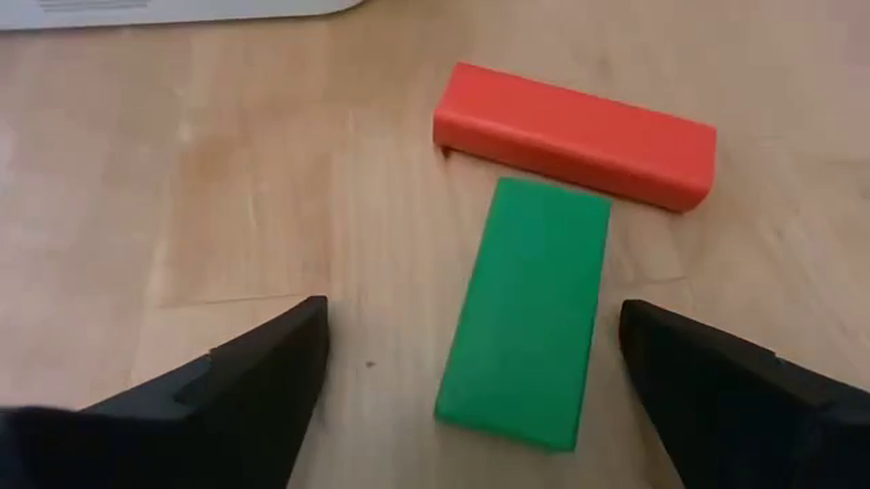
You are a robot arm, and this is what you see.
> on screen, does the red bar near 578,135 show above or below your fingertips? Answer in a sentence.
In the frame, the red bar near 578,135 is above the fingertips.
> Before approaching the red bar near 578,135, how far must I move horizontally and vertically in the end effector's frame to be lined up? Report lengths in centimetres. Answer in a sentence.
Move the gripper 2.6 centimeters to the right and 4.4 centimeters up.
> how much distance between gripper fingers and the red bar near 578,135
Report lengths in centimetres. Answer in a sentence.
The gap between the jaw tips and the red bar near 578,135 is about 5.5 centimeters.
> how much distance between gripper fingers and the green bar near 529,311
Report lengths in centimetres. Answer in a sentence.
The gap between the jaw tips and the green bar near 529,311 is about 2.0 centimeters.
